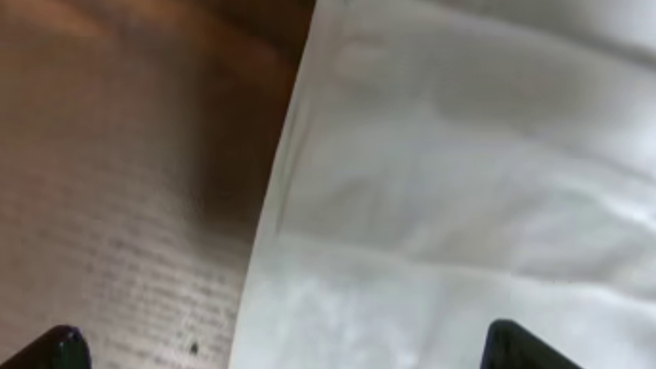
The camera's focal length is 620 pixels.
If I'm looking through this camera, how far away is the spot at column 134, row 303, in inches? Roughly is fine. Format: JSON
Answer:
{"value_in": 6}
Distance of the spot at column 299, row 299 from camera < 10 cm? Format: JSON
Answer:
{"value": false}
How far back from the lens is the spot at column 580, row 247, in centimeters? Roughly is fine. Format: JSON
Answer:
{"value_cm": 16}
